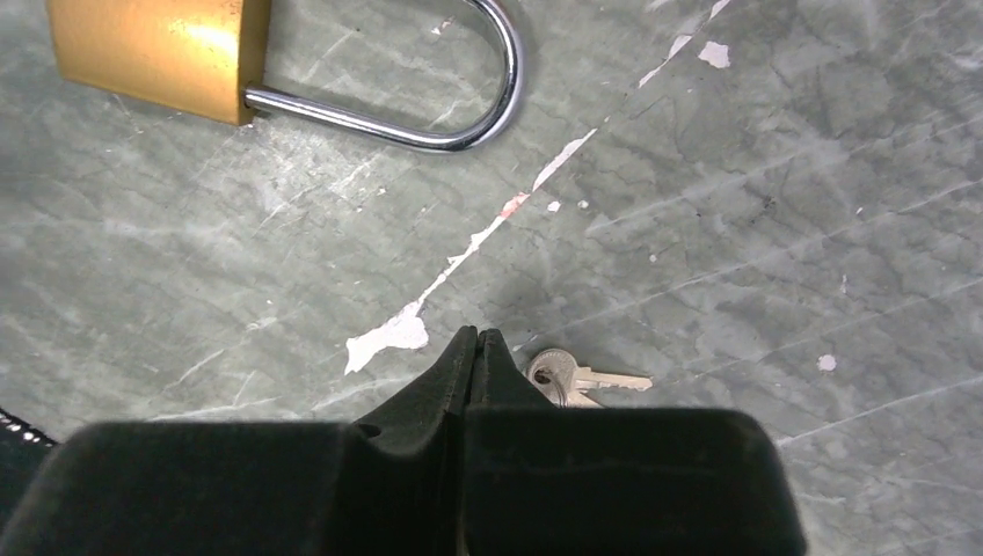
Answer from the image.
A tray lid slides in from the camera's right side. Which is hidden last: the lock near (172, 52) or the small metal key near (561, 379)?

the lock

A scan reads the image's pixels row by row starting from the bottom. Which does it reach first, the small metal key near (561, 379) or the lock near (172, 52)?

the small metal key

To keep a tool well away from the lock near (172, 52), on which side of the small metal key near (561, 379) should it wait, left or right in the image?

right

